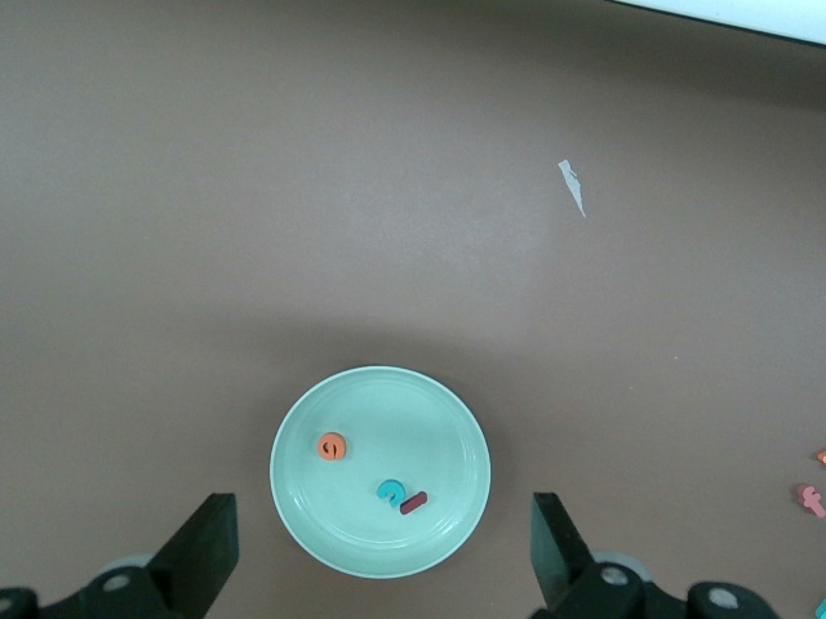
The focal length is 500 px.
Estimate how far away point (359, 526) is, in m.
0.47
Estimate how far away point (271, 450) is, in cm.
47.1
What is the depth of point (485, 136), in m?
0.45
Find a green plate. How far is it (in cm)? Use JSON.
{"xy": [411, 432], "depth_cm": 46.4}
